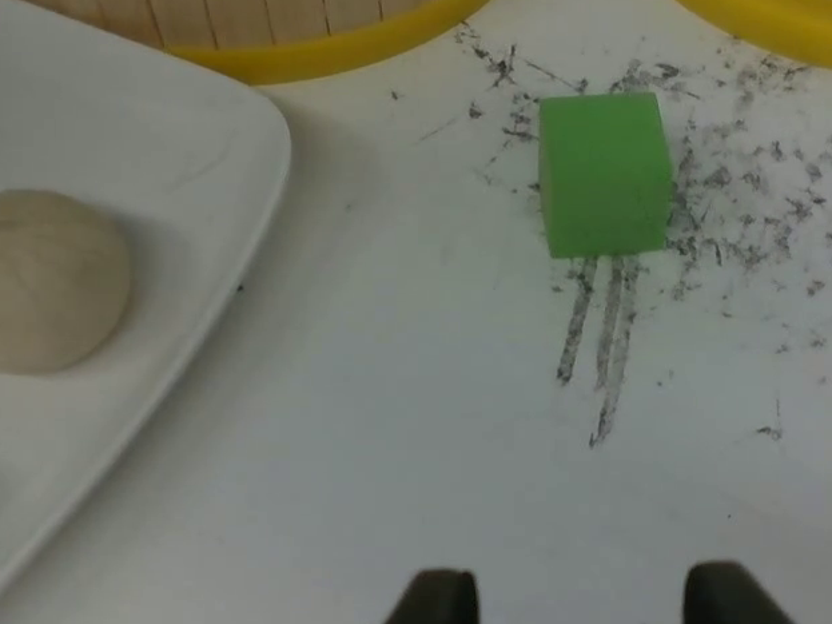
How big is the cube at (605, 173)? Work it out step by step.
Physical size ≈ 4.6 cm
Edges: (602, 95), (609, 253)
Size in pixels = sqrt((609 - 602)^2 + (253 - 95)^2) = 158 px
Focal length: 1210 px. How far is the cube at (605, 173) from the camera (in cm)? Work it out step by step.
Depth = focal length * physical size / size in pixels = 1210 * 4.6 / 158 = 35.2 cm
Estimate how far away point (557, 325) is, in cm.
35.0
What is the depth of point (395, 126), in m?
0.395
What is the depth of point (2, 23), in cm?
39.6
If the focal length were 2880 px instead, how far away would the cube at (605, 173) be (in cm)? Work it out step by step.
Depth = focal length * physical size / size in pixels = 2880 * 4.6 / 158 = 83.8 cm
